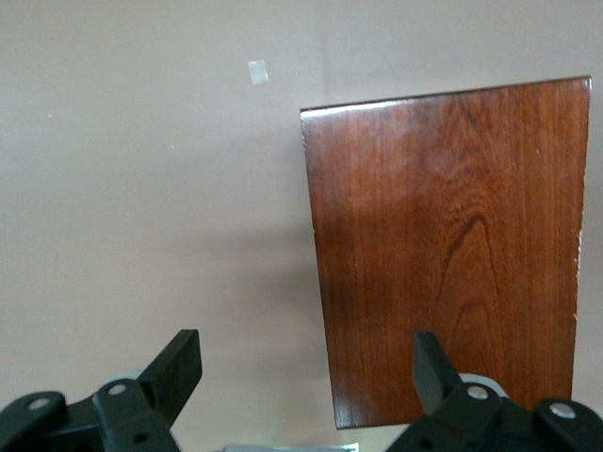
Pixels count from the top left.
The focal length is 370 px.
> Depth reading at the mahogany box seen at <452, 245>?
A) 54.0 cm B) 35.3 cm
B
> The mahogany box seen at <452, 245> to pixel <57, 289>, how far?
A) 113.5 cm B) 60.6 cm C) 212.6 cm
B
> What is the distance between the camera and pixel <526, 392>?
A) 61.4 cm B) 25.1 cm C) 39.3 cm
C
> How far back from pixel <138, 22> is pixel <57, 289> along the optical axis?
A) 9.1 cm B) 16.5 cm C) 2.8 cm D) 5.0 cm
A
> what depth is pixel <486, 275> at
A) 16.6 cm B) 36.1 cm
B
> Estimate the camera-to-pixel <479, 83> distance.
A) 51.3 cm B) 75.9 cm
A
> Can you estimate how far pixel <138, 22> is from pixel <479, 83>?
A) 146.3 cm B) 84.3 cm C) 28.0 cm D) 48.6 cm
D
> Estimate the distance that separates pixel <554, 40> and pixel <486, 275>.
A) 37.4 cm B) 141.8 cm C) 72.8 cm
A
